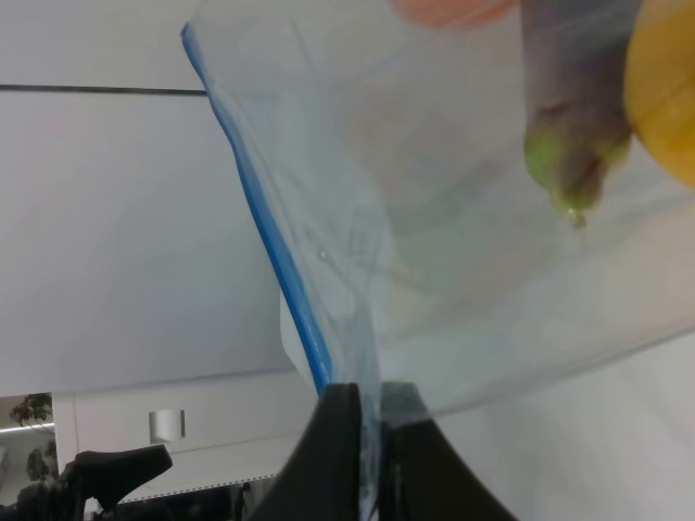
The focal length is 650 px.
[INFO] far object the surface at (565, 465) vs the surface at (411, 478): surface at (565, 465)
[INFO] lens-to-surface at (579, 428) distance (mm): 328
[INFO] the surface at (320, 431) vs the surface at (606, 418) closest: surface at (320, 431)
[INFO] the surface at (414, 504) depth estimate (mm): 82
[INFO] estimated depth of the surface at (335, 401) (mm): 106
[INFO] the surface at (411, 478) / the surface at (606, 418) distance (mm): 256
